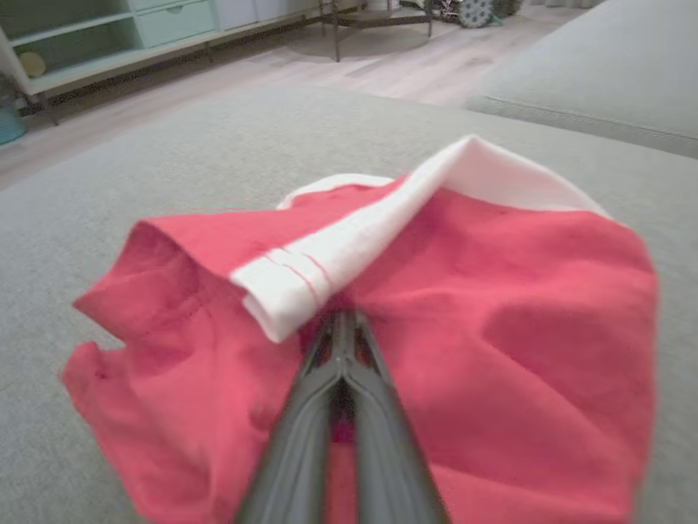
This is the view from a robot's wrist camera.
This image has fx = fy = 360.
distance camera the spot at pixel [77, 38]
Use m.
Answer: ~1.586 metres.
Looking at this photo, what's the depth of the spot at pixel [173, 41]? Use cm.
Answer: ~183.5 centimetres.
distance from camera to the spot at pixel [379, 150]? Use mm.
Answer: ~296 millimetres.
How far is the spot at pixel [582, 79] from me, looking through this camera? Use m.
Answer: ~0.484 metres.
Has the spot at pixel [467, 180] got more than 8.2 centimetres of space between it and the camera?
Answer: Yes.
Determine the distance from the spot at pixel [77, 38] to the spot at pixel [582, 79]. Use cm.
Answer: ~200.7 centimetres.
